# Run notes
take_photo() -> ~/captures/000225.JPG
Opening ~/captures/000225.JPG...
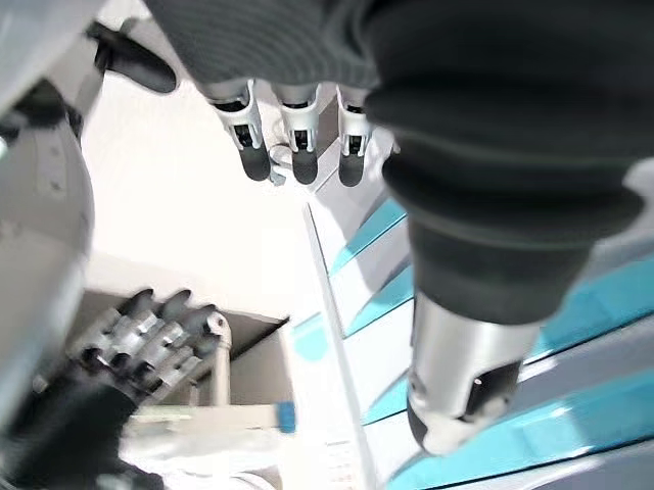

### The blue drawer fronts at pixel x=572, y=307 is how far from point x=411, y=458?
23.1 cm

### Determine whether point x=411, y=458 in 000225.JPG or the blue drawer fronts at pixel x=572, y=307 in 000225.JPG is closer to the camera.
the blue drawer fronts at pixel x=572, y=307 in 000225.JPG

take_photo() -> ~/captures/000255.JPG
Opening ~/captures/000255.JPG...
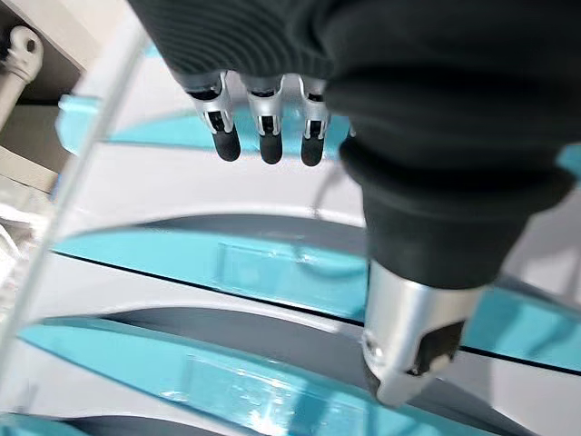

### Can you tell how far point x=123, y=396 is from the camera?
16.5 cm

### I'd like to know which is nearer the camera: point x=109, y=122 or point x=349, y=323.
point x=349, y=323

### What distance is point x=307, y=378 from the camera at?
13.6 cm

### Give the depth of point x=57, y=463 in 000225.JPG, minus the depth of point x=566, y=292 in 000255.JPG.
3.2 cm

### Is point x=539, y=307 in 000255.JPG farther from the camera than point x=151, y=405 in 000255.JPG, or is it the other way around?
point x=151, y=405 in 000255.JPG

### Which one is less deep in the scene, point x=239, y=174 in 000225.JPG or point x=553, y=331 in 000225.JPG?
point x=553, y=331 in 000225.JPG

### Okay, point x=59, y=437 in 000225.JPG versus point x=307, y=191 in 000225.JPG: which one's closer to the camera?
point x=59, y=437 in 000225.JPG

